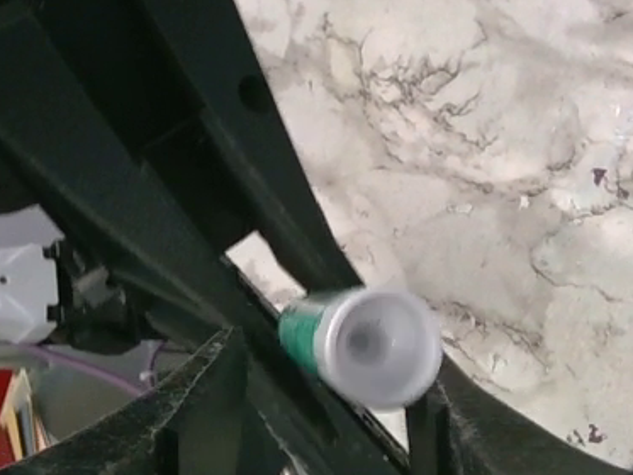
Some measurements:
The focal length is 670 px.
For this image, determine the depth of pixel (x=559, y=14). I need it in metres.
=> 0.375 m
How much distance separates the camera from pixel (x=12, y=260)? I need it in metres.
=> 0.479 m
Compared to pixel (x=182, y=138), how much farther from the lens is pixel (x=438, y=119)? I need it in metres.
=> 0.265 m
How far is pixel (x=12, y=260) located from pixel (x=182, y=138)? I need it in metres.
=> 0.362 m
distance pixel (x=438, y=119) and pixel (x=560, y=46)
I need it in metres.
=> 0.090 m
